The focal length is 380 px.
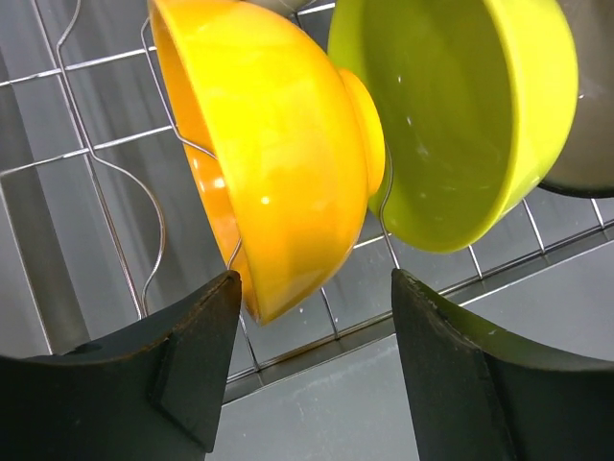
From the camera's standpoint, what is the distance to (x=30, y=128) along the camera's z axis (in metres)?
0.210

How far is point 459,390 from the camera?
3.08 inches

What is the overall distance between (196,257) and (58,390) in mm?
168

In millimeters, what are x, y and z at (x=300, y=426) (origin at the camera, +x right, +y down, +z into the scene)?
(-6, 109, 209)

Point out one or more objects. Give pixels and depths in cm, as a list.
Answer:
- orange bowl [278,164]: 9.3 cm
- lime-yellow bowl [451,115]: 16.5 cm

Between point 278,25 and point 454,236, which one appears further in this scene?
point 454,236

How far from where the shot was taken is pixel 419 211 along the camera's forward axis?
17.1 cm

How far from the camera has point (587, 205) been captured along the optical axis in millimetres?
252

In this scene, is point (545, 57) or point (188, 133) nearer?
point (545, 57)

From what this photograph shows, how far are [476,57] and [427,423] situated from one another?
0.133 meters

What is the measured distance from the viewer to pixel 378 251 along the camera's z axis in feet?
0.746

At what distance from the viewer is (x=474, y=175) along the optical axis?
0.161m

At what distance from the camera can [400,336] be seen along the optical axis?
13.4 centimetres

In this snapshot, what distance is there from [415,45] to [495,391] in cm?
14.6

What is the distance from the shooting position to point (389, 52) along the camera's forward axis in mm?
169

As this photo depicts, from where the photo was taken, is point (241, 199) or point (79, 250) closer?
point (241, 199)

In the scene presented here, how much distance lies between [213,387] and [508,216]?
21.2cm

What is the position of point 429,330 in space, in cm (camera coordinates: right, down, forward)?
(3.1, 2.6, 9.9)
